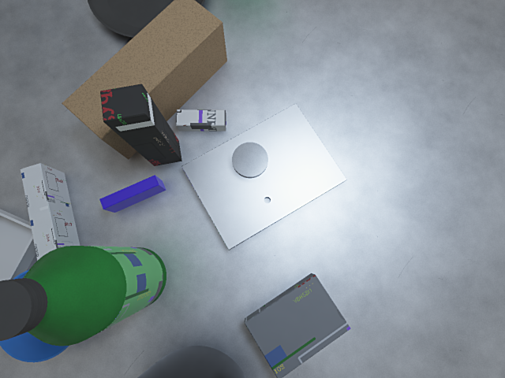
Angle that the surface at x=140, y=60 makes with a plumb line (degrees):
90
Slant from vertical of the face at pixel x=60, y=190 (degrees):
0
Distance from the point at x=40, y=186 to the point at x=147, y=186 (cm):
10.9
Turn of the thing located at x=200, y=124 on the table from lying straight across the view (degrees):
0
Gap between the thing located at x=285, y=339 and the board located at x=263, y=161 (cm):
6.9
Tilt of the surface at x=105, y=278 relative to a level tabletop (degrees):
62
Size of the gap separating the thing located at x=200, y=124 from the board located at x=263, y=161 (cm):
1.5
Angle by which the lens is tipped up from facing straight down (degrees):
11
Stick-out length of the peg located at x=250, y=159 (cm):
0.7
